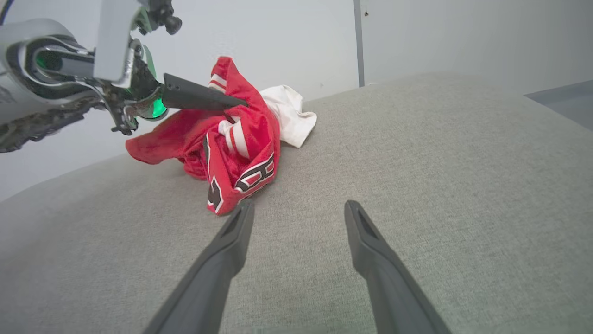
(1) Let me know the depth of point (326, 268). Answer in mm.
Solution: Close to 185 millimetres.
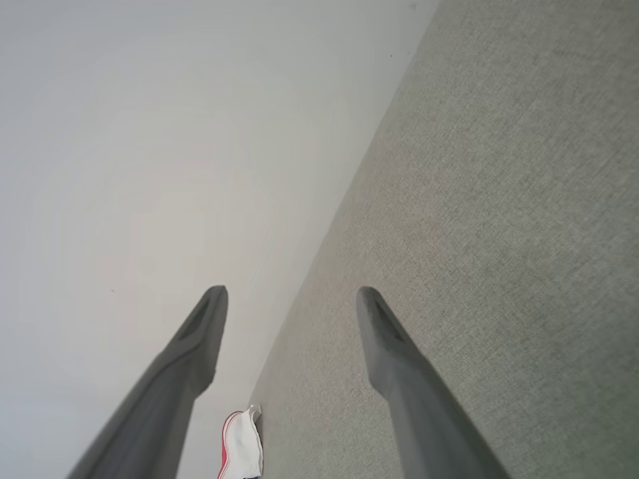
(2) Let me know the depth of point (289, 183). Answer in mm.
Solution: Close to 599 millimetres.
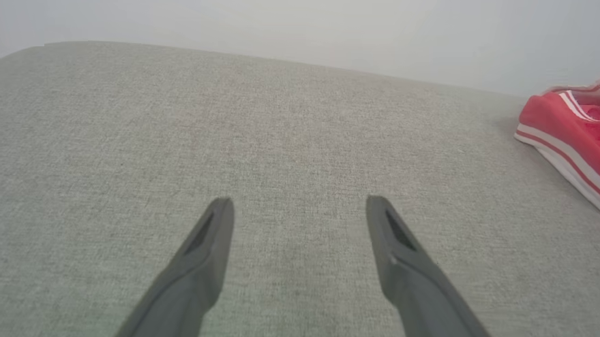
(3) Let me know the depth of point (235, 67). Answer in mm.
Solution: Close to 349 millimetres.
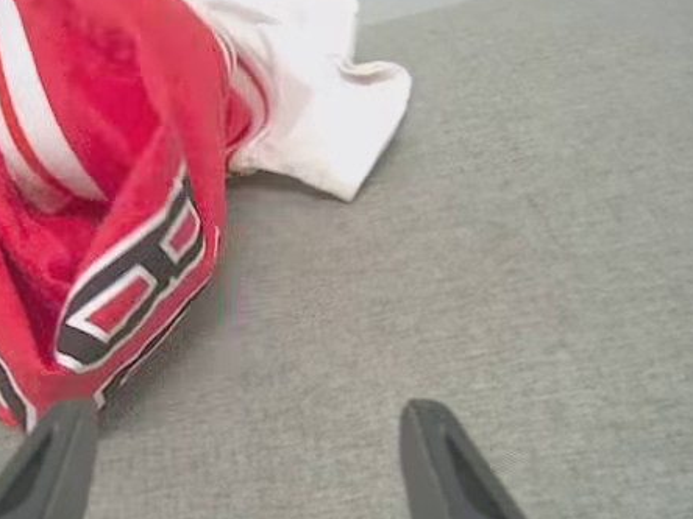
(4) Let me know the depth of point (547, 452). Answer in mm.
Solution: Close to 193 millimetres.
